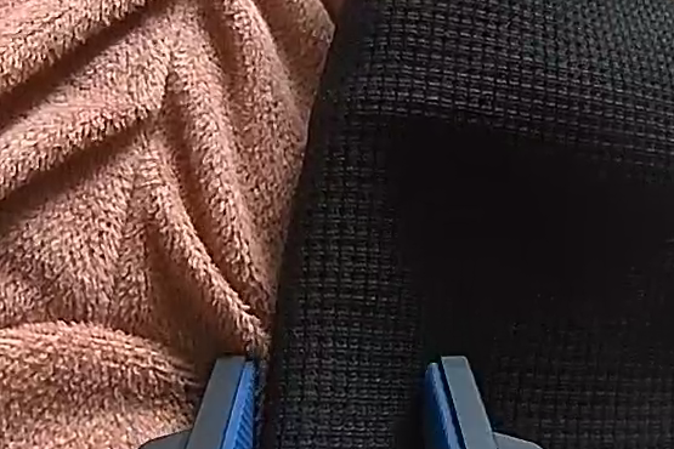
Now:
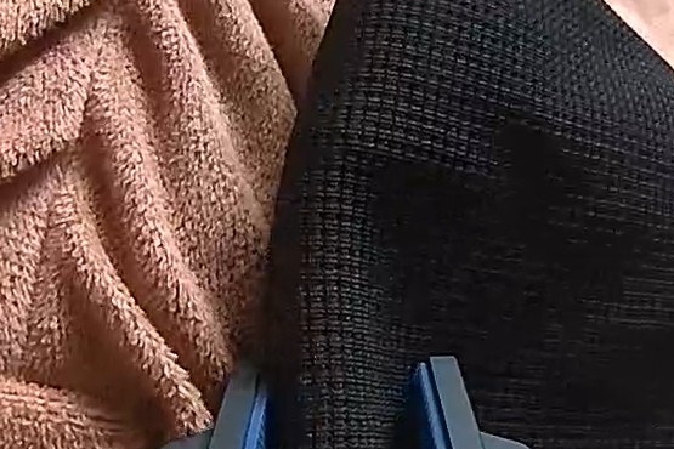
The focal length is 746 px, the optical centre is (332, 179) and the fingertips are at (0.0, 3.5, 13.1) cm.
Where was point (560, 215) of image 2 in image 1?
[596, 176]
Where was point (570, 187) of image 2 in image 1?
[604, 148]
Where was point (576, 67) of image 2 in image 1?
[599, 24]
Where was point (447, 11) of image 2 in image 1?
out of view
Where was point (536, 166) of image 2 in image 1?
[565, 127]
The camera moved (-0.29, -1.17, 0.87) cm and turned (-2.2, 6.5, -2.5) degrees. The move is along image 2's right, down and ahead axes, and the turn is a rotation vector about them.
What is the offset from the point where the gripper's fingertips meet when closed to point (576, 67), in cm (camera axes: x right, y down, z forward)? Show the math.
Same point in image 1: (599, 24)
Lens distortion: too large to triangulate
Depth by eye ≈ 13.0 cm
Right of the camera ≈ 4.4 cm
Down from the camera ≈ -2.0 cm
From the fingertips = (right, down, depth) - fingertips = (4.4, -2.0, 13.0) - (0.0, 3.5, 13.1) = (4.4, -5.5, -0.1) cm
Is that point where the fingertips would close? no
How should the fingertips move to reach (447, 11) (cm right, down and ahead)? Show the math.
Same point in image 1: out of view, so can't triangulate
Depth by eye ≈ 12.3 cm
Right of the camera = (x - centre x) · depth / focal length = (447 - 332) · 12.3 / 746 = 1.9 cm
Down from the camera = (y - centre y) · depth / focal length = (11 - 179) · 12.3 / 746 = -2.8 cm
From the fingertips = (right, down, depth) - fingertips = (1.9, -2.8, 12.3) - (0.0, 3.5, 13.1) = (1.9, -6.3, -0.8) cm
Is that point where the fingertips would close? no
